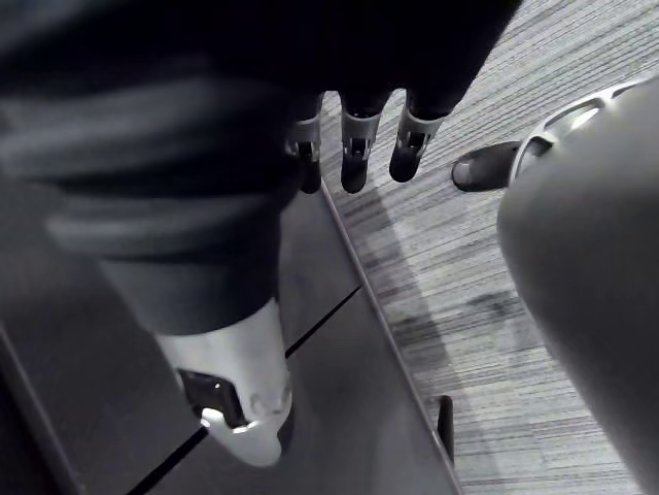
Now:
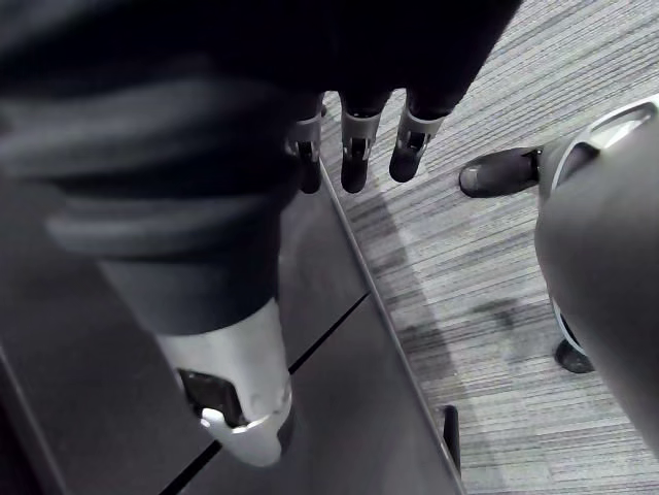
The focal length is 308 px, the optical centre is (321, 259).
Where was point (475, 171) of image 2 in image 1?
[467, 165]
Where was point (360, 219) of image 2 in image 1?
[355, 213]
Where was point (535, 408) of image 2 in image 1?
[528, 398]
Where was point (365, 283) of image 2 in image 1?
[357, 277]
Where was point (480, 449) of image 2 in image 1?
[474, 437]
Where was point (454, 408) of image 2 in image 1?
[449, 398]
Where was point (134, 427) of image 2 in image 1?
[132, 412]
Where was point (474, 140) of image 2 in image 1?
[466, 135]
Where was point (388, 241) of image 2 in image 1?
[383, 235]
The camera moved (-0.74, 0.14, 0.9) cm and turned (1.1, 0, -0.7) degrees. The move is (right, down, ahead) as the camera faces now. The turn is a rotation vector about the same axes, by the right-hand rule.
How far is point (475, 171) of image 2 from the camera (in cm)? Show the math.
Match in image 1: (467, 165)
Lens distortion: small
Without the rotation = (467, 165) rotated by (-1.1, 0, 0.7) degrees = (467, 173)
Parallax in x = 467 - 475 = -8 px, too small to triangulate
Estimated depth ≈ 50.8 cm
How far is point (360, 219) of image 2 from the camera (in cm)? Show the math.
Match in image 1: (355, 213)
Lens distortion: small
Without the rotation = (355, 213) rotated by (-1.1, 0, 0.7) degrees = (355, 219)
Parallax in x = 355 - 360 = -5 px, too small to triangulate
Estimated depth ≈ 61.3 cm
